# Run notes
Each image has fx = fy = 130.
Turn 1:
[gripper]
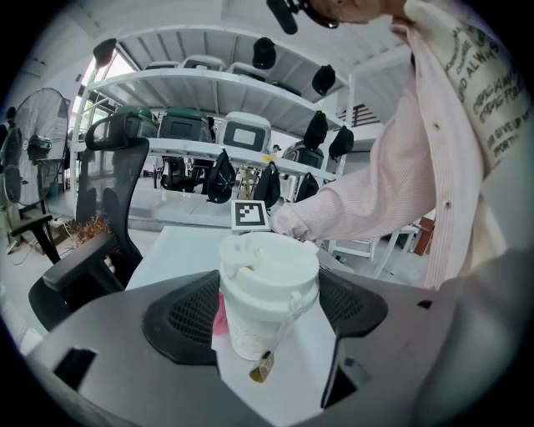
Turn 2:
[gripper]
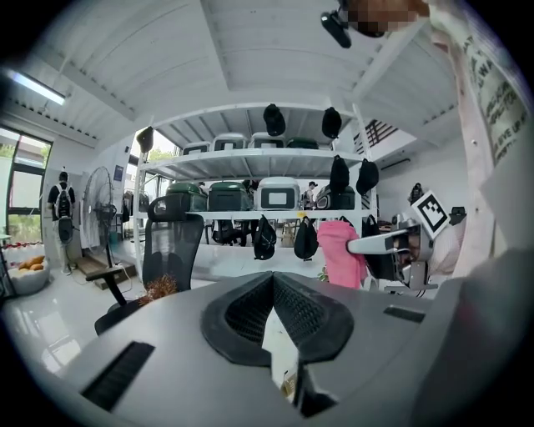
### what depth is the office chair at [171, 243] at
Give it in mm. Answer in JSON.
{"value_mm": 635}

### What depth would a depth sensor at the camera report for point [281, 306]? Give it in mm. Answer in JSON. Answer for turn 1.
{"value_mm": 64}

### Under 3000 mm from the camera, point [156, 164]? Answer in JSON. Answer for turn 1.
{"value": true}

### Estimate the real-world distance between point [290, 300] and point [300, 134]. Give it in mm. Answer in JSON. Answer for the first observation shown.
{"value_mm": 1490}

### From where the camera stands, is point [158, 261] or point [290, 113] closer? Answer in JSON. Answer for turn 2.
{"value": "point [158, 261]"}

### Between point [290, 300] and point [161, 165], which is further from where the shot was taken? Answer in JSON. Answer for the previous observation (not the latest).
{"value": "point [161, 165]"}

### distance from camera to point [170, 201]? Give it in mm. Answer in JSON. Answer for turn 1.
{"value_mm": 750}

